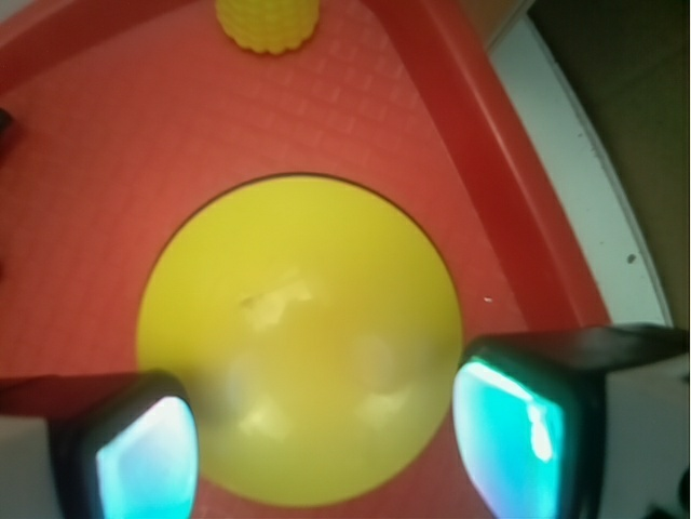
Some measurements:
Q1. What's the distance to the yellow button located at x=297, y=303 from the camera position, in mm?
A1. I'd estimate 73 millimeters.

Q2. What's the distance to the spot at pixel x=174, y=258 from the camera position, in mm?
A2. I'd estimate 75 millimeters.

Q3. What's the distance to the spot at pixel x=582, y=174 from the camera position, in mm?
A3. I'd estimate 123 millimeters.

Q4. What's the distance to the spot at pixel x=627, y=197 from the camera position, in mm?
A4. I'd estimate 123 millimeters.

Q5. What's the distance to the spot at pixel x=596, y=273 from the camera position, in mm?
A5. I'd estimate 121 millimeters.

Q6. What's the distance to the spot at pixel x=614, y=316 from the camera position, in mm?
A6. I'd estimate 121 millimeters.

